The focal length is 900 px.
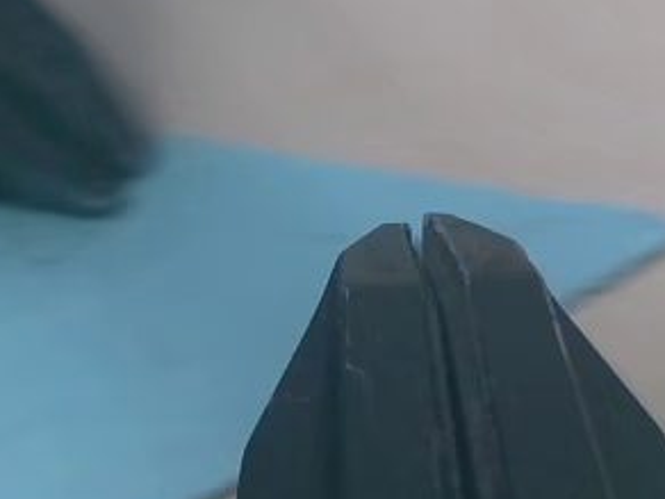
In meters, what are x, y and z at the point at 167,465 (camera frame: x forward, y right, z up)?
(0.094, -0.017, -0.022)

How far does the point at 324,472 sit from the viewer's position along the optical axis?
0.207ft

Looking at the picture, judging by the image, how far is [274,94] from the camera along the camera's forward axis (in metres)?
0.121

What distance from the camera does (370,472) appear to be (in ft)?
0.204

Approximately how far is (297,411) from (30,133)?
0.057 meters

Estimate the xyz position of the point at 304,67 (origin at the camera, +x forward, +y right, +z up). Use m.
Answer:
(0.123, -0.004, 0.026)

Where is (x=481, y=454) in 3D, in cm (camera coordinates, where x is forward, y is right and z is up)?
(6.4, 1.0, -1.4)

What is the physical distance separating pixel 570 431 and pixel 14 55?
7.9 centimetres

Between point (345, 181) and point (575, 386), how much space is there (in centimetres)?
5.1

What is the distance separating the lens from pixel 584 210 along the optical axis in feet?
0.343

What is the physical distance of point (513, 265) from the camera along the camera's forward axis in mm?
81

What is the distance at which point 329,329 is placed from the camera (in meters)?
0.074

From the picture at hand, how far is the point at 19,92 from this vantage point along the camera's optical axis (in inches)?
4.18

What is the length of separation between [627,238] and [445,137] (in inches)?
1.09

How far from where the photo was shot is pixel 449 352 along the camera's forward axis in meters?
0.071

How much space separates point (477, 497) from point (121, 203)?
0.216ft

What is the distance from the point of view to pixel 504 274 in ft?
0.256
